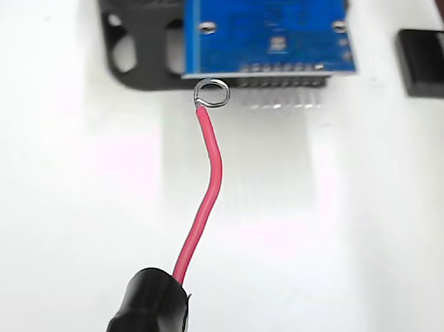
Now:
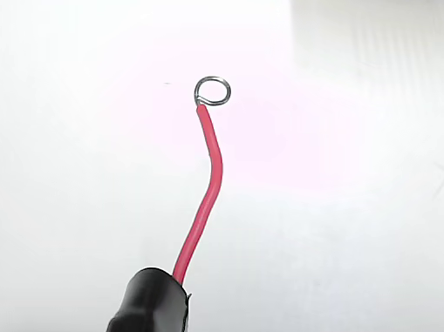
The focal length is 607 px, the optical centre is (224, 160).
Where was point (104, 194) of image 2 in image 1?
[30, 329]
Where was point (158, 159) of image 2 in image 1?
[66, 300]
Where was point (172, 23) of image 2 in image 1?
[69, 184]
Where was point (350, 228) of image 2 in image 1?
out of view
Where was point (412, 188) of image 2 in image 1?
[269, 303]
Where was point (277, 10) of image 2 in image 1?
[153, 160]
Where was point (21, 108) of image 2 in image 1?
out of view
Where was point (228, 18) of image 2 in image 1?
[112, 174]
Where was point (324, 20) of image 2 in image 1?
[192, 164]
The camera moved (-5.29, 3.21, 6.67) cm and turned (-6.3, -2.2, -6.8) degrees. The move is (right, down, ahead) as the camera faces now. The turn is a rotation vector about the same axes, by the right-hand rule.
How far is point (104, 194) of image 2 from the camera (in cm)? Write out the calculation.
Same point in image 1: (30, 329)
Lens distortion: too large to triangulate
Estimated depth ≈ 24.8 cm
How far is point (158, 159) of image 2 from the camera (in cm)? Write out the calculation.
Same point in image 1: (66, 300)
Lens distortion: too large to triangulate
Estimated depth ≈ 25.6 cm
